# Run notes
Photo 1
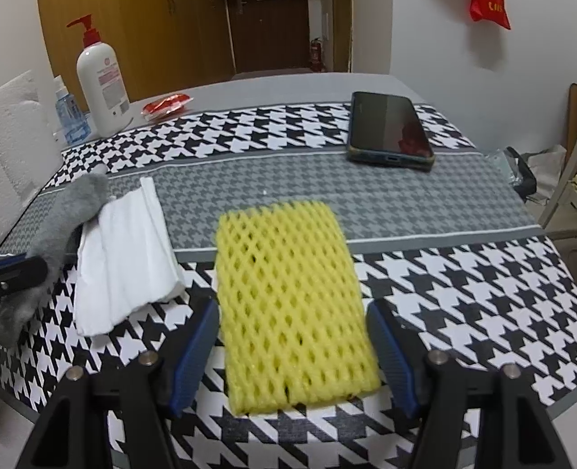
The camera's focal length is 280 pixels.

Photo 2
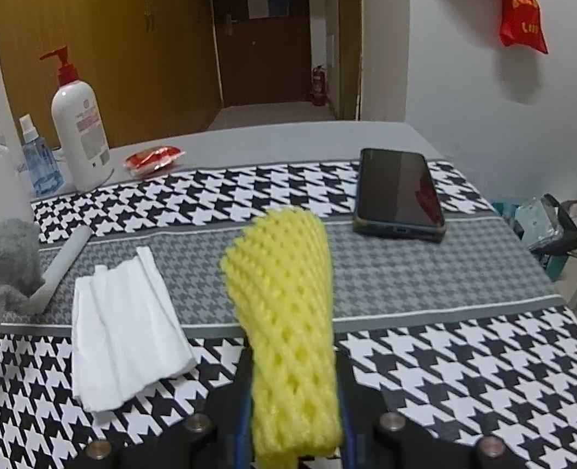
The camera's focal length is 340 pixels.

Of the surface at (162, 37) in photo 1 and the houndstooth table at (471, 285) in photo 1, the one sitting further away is the surface at (162, 37) in photo 1.
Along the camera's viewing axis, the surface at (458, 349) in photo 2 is 16.9 centimetres out.
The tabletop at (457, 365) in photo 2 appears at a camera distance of 16.1 centimetres.
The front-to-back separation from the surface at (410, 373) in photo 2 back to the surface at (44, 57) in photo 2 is 12.8 centimetres.
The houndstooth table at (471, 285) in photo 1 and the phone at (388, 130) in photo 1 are 16.4 centimetres apart.
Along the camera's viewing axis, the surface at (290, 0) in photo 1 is 255.5 centimetres out.
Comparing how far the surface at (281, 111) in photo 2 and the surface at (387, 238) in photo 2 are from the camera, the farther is the surface at (281, 111) in photo 2.
